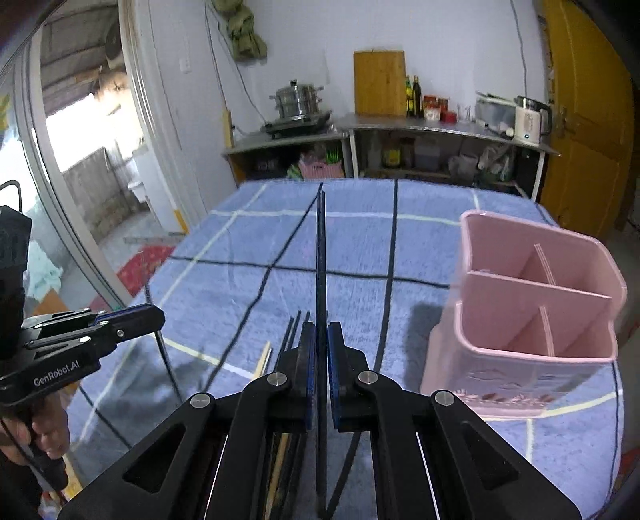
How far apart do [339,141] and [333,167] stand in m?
0.14

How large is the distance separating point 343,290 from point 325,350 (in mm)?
188

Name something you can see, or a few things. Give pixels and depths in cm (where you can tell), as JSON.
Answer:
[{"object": "kettle", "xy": [530, 120]}, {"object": "pink divided utensil holder", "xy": [536, 320]}, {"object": "black chopstick", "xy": [321, 248], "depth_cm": 16.5}]

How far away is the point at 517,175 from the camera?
3.481 feet

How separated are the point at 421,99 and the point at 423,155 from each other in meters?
0.36

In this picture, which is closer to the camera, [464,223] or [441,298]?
[464,223]

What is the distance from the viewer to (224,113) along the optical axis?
1.12m

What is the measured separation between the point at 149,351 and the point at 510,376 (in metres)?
0.39

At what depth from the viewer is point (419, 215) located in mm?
393

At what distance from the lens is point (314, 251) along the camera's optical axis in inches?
14.31

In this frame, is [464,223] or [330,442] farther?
[330,442]

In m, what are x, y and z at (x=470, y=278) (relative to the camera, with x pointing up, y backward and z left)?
(-0.006, -0.131, -0.094)

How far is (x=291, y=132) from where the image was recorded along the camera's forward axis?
113.1cm

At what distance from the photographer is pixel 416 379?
0.20m

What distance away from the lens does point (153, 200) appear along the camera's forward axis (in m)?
1.61

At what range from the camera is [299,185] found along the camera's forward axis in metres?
0.56

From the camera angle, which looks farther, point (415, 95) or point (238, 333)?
point (415, 95)

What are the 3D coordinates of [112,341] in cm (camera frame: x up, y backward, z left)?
(-4.4, -10.5, 12.4)
